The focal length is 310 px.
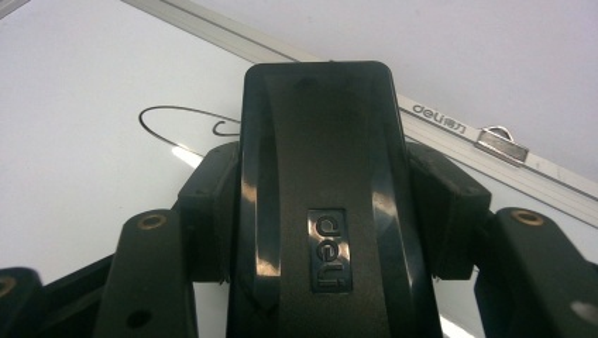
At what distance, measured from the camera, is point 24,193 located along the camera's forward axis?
0.116 m

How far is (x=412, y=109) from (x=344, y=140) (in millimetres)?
54

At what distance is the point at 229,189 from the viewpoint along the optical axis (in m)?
0.079

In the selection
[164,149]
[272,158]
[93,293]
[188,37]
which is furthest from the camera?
[188,37]

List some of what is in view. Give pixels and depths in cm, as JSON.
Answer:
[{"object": "thin black scribble", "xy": [177, 123], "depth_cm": 13.0}, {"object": "black eraser", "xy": [316, 126], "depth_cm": 9.0}]

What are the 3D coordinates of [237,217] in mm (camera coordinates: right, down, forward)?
(-16, 13, 80)

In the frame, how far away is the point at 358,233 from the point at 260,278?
0.085ft

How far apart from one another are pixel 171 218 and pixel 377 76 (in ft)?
0.244

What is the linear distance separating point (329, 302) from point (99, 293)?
0.157 ft

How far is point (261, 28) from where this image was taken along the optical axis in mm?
164

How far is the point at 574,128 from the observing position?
13.9cm

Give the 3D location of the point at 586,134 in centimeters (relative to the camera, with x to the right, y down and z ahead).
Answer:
(13.0, -1.5, 13.8)

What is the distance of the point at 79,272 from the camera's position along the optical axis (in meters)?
0.063

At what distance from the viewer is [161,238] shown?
6.1 cm

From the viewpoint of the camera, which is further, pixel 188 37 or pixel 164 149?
pixel 188 37

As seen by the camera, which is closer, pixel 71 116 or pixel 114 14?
pixel 71 116

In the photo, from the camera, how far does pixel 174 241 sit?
61 mm

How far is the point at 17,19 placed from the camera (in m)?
0.156
